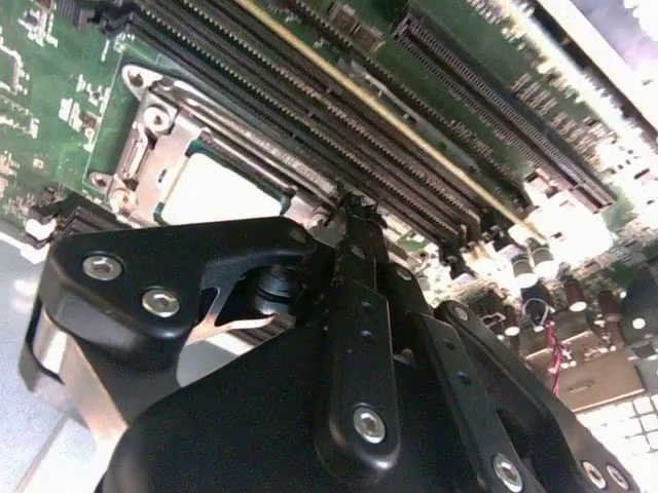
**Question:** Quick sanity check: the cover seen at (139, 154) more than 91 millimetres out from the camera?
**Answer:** Yes.

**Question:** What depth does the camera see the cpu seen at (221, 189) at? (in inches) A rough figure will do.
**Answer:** About 6 inches.

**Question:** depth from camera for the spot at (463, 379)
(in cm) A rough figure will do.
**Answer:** About 8 centimetres.

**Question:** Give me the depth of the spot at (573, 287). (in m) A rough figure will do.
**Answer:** About 0.16 metres.

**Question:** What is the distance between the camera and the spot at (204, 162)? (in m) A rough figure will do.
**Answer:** About 0.15 metres.

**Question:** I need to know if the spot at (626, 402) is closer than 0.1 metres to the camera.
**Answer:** No.

